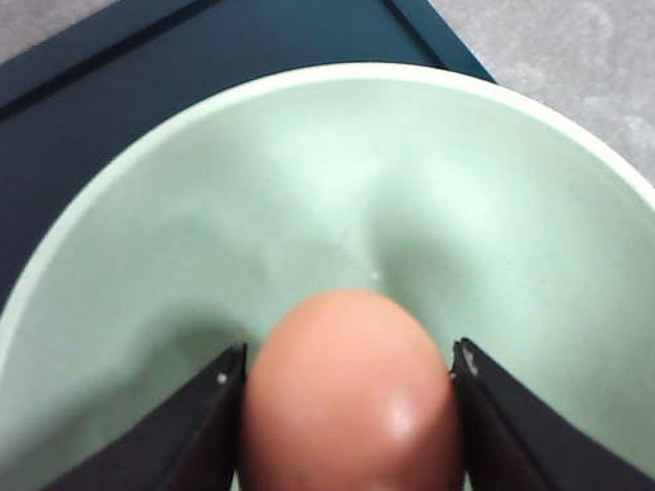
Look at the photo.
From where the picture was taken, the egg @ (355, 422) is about 100mm away.
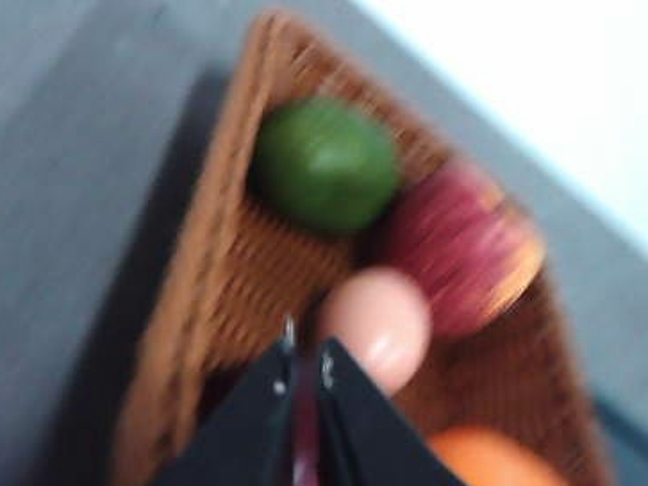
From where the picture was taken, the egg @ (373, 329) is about 297mm away.
